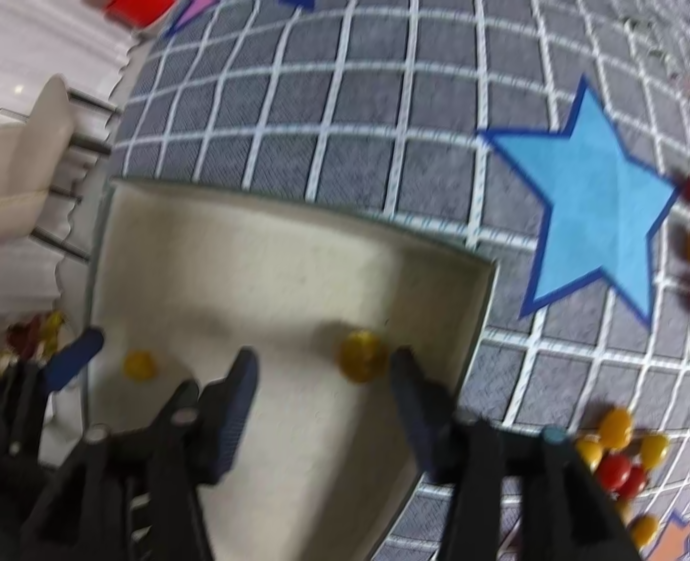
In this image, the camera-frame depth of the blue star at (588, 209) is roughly 115 mm.
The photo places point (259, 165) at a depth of 158 mm.
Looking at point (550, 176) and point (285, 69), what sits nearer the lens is point (550, 176).
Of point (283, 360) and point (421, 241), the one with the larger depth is point (283, 360).
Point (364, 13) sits 141 mm from the camera.
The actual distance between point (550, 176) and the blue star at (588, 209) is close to 25 mm.
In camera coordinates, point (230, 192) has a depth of 126 mm.
